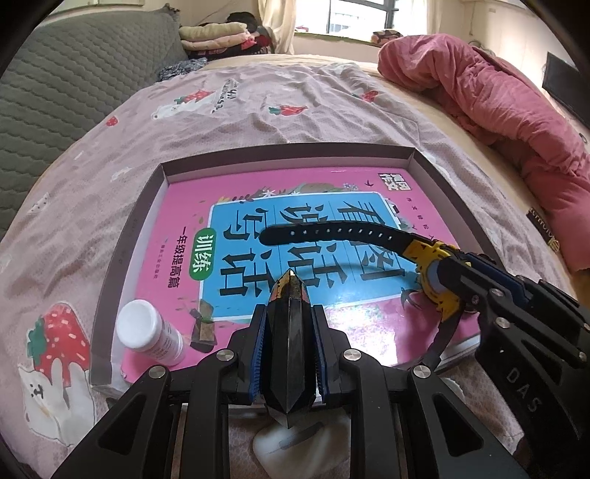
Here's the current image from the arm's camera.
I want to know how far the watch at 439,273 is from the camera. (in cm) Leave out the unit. 12.1
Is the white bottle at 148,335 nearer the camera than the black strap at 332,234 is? yes
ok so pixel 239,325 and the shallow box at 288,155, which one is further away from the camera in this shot shallow box at 288,155
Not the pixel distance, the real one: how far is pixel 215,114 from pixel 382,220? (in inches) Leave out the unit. 13.9
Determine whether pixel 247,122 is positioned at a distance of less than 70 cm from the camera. yes
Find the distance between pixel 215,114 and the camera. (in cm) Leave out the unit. 34.8
